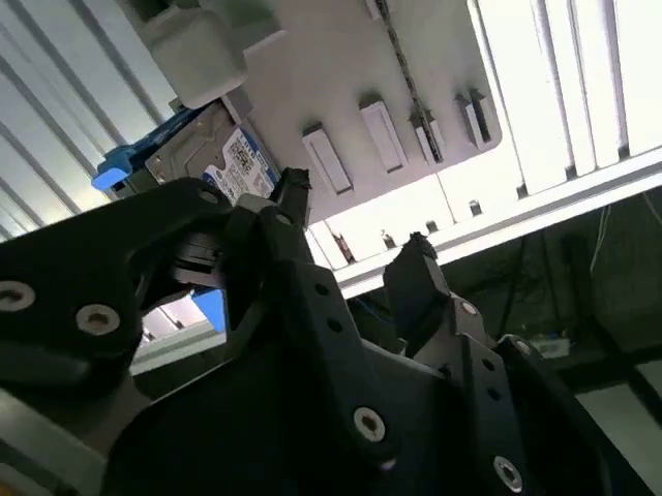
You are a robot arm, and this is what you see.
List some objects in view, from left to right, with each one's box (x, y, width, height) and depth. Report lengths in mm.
- gray slotted plastic board: [244, 0, 257, 222], 283 mm
- white plastic block: [302, 127, 51, 67], 307 mm
- white plastic block: [361, 100, 46, 73], 297 mm
- white plastic block: [456, 95, 29, 55], 278 mm

